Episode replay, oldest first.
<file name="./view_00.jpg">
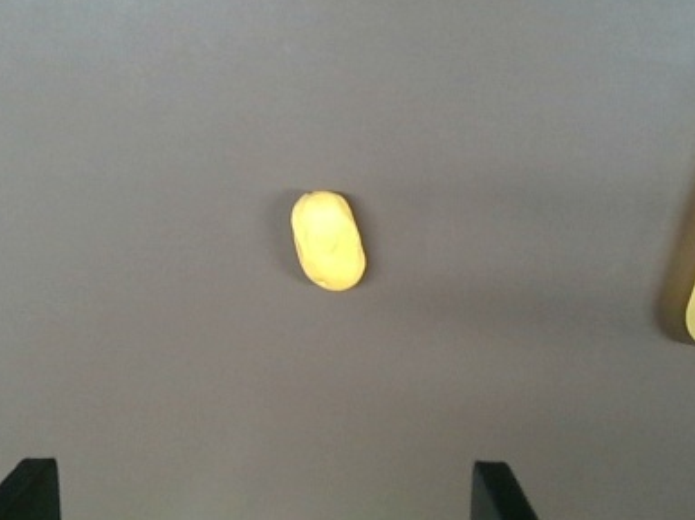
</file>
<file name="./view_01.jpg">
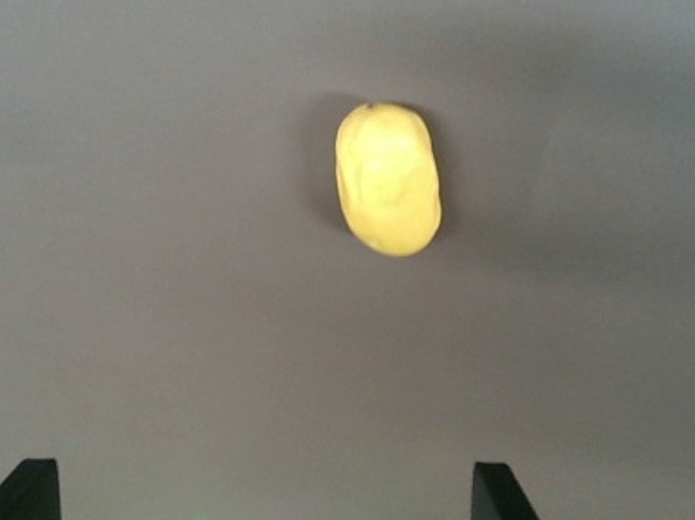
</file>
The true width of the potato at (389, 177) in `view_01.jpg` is 5.5cm.
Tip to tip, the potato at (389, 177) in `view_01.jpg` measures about 8.4cm.
